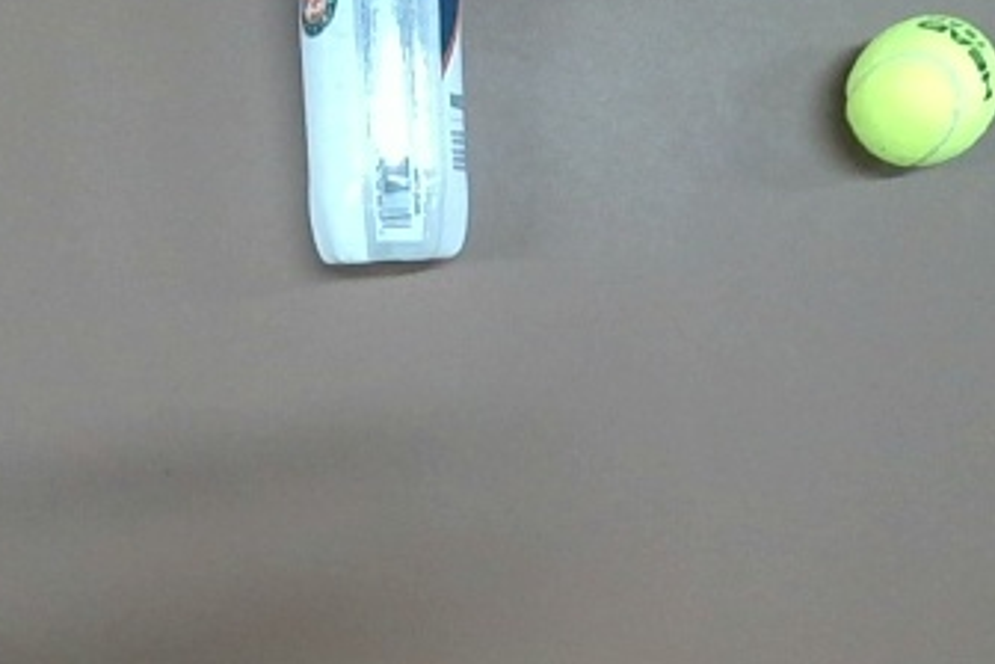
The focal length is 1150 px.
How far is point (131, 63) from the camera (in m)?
0.57
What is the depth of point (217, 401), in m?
0.60
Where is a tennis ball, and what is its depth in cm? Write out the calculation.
Pixel: (925, 78)
Edges: (925, 16), (925, 164)
Apparent size = 164 - 16 = 148 px
True size ≈ 6.5 cm
Depth = focal length · true size / apparent size = 1150 · 6.5 / 148 = 50.5 cm
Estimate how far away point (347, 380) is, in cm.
60.0
